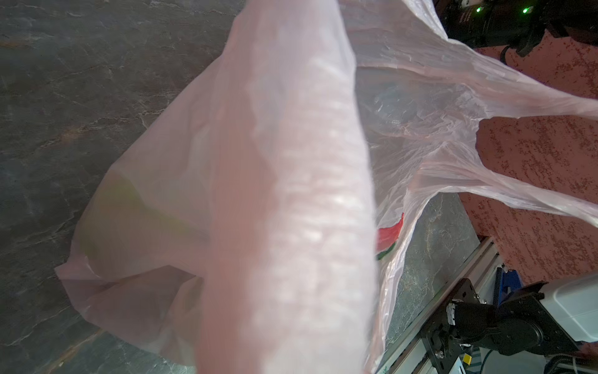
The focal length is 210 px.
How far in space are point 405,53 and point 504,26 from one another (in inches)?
10.96

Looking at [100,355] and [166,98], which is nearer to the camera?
[100,355]

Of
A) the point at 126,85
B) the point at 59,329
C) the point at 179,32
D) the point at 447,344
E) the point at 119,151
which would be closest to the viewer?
the point at 59,329

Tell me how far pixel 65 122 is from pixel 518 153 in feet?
2.698

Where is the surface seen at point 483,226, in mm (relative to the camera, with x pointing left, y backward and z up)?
(-528, -591, -108)

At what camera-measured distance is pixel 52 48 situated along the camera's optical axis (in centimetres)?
21.9

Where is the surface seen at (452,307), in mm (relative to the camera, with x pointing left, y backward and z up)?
(-280, -378, -206)

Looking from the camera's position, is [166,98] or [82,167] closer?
[82,167]

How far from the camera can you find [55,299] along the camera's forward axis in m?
0.170

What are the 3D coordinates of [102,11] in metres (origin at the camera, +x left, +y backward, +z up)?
(0.236, -0.255, 0.198)

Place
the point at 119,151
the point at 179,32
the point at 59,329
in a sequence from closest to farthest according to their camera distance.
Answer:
the point at 59,329 < the point at 119,151 < the point at 179,32

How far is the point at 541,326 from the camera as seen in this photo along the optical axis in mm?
272

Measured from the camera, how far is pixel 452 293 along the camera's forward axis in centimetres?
41.6

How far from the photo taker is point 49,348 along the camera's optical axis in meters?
0.161

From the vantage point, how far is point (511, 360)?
1.480 ft

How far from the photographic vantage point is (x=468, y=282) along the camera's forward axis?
0.450m

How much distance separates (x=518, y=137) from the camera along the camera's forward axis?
50.2cm

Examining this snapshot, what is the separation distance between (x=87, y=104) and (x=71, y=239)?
0.429 feet

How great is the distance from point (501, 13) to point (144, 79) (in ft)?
1.569

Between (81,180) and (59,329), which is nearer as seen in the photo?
(59,329)

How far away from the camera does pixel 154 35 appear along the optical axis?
0.278m

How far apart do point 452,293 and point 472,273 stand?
116 millimetres

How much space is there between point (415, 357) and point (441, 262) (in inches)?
7.36
